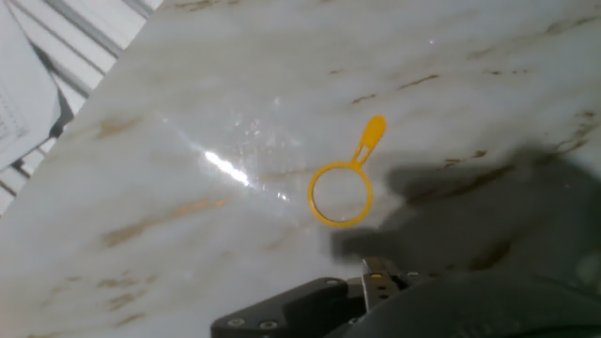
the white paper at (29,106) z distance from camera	15.3 inches
